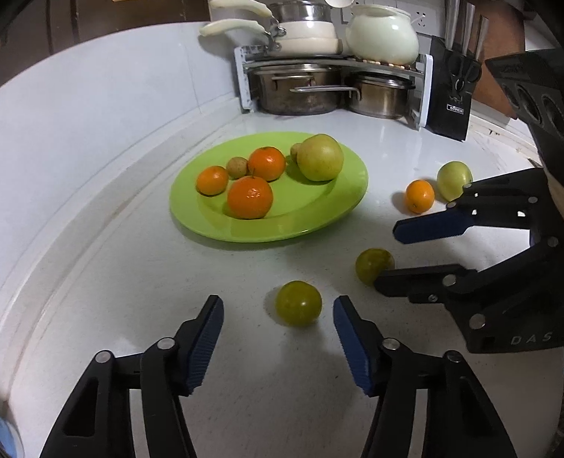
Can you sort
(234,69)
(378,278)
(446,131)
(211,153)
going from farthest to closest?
(234,69), (446,131), (211,153), (378,278)

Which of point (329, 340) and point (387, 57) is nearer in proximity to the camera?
point (329, 340)

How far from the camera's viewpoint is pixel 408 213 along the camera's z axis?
20.9 centimetres

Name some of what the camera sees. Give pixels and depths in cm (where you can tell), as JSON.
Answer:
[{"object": "green plate", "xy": [340, 211], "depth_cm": 19.0}, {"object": "pot rack", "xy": [330, 63], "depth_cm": 35.0}, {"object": "small green fruit", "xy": [298, 303], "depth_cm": 12.7}, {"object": "pale backsplash", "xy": [93, 99]}, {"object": "white worktop", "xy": [93, 270], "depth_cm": 18.5}]

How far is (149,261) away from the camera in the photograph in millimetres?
190

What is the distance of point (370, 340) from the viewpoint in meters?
0.07

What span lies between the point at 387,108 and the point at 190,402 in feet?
1.86

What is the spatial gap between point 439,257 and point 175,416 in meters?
0.21

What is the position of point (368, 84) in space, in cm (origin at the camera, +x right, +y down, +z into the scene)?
(18.3, -30.8, 39.0)

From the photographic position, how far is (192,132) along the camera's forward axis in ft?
1.20

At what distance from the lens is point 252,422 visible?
0.10 meters

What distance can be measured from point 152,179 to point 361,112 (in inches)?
17.42

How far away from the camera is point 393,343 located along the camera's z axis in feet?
0.23

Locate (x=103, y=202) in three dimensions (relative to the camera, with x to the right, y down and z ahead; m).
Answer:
(-0.231, -0.038, 0.230)

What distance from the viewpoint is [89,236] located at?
8.40 inches

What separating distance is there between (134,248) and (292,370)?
0.19m

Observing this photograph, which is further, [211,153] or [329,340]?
[211,153]

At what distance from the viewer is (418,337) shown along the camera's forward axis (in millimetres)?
122
